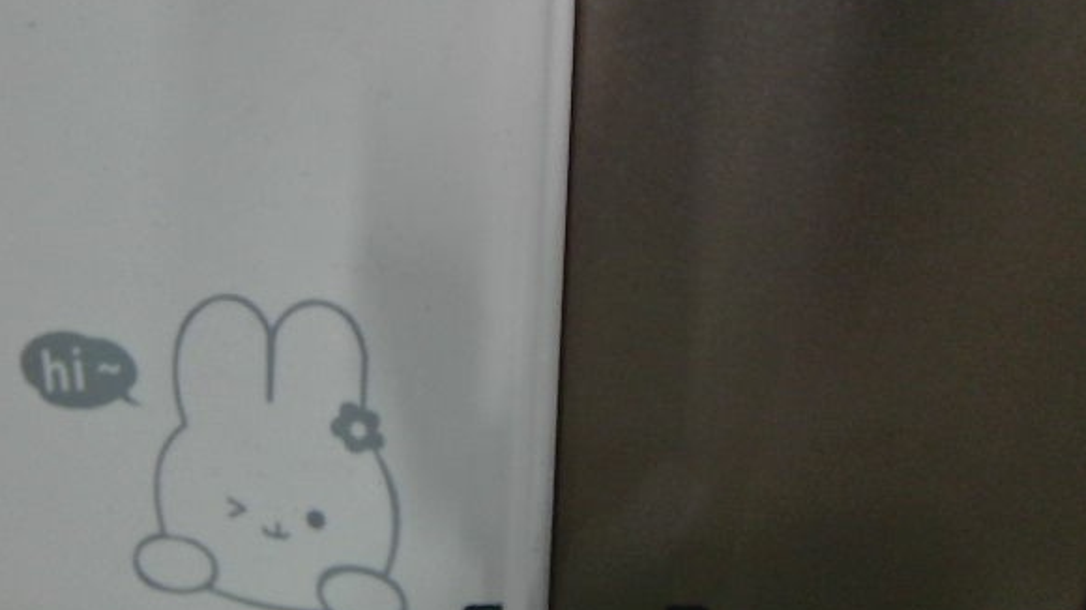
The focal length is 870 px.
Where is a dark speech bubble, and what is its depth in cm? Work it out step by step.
Position in the image: (77, 371)
Endpoints: (78, 334), (78, 406)
Apparent span = 406 − 334 = 72 px
Real span ≈ 1.5 cm
Depth = focal length × real span ÷ apparent span = 870 × 1.5 ÷ 72 = 18.1 cm
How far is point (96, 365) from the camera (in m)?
0.18
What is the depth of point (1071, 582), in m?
0.14
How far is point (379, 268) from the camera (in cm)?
16.5
